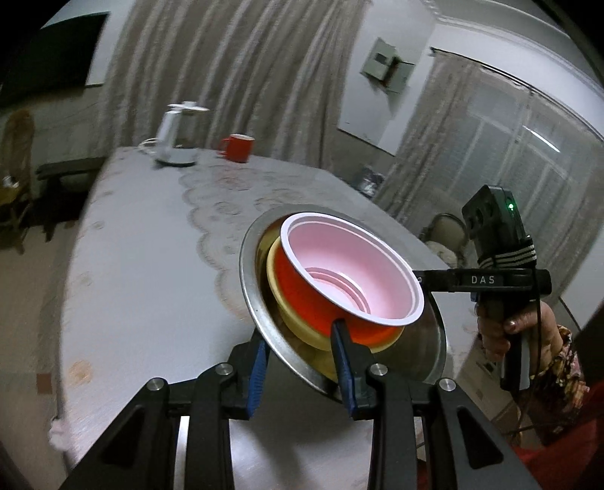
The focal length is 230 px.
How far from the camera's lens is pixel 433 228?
211.1 centimetres

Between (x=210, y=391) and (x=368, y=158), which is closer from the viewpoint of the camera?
(x=210, y=391)

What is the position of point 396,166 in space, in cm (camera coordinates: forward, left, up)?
(243.3, -115.3, 117.1)

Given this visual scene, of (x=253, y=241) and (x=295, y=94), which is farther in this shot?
(x=295, y=94)

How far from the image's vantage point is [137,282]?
0.747 ft

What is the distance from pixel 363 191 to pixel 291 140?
130.9 cm

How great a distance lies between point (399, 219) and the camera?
8.439ft

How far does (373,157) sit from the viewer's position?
2.843m

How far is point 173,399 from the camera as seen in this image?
0.063m

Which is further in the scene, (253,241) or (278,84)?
(278,84)

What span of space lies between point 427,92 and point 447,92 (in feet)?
0.873

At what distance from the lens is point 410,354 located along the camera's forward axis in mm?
166

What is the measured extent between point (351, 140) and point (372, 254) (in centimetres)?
279.3

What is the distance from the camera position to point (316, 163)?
196.4 cm

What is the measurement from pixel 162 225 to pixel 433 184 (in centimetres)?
273.6

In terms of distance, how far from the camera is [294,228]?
6.70 inches

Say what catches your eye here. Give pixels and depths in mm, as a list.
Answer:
- yellow bowl (277, 290): 130 mm
- steel basin (250, 286): 119 mm
- pink bowl (350, 271): 214 mm

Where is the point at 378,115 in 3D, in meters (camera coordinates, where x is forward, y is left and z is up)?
(2.433, -1.017, 1.922)
